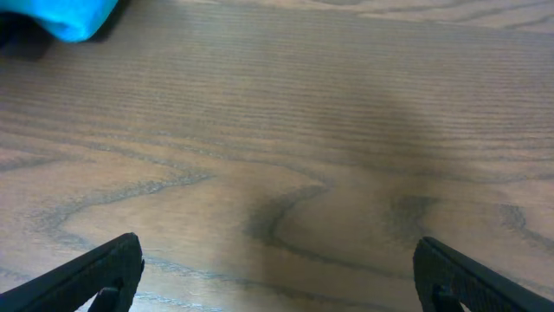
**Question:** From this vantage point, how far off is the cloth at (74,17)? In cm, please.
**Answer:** 22.4 centimetres

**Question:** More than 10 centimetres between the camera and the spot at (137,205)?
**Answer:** yes

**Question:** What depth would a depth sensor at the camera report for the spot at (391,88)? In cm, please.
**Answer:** 23.4 centimetres

